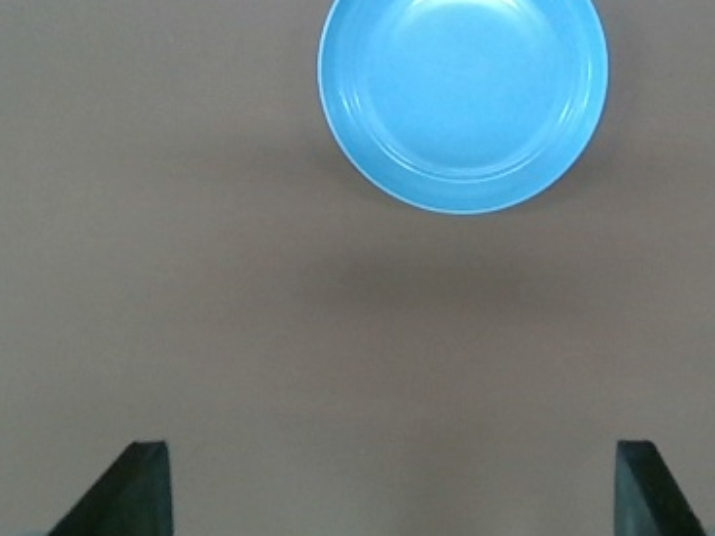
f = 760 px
[request] Relative to where the hand is now, is the blue plate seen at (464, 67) left or right?
[reply] Right, judging by the image.
[request] How far forward is the blue plate, measured from the fingertips along where the gripper points?
[reply] Looks like 15 in.
[request] Where is the blue plate vertically relative to where my hand is pointing, in the wrist camera image?
[reply] Approximately 4 in up.
